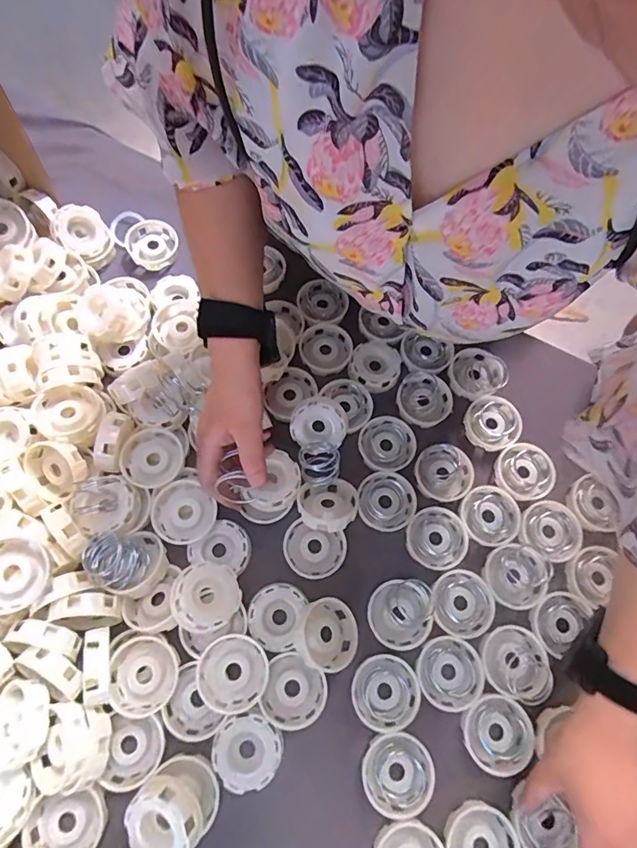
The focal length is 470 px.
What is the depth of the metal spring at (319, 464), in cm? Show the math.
Opposite edges: (319, 443), (319, 486)
Physical size ≈ 4.5 cm
Apparent size = 486 - 443 = 43 px
Depth = focal length * physical size / apparent size = 470 * 4.5 / 43 = 49.2 cm
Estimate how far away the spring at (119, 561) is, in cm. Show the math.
Opposite edges: (81, 561), (150, 561)
Physical size ≈ 6.4 cm
Apparent size = 150 - 81 = 69 px
Depth = focal length * physical size / apparent size = 470 * 6.4 / 69 = 43.6 cm
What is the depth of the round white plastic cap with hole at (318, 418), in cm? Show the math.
Opposite edges: (289, 422), (348, 422)
Physical size ≈ 6.2 cm
Apparent size = 348 - 289 = 59 px
Depth = focal length * physical size / apparent size = 470 * 6.2 / 59 = 49.4 cm
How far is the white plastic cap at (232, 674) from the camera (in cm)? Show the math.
Opposite edges: (232, 634), (232, 715)
Physical size ≈ 7.0 cm
Apparent size = 715 - 634 = 81 px
Depth = focal length * physical size / apparent size = 470 * 7.0 / 81 = 40.6 cm
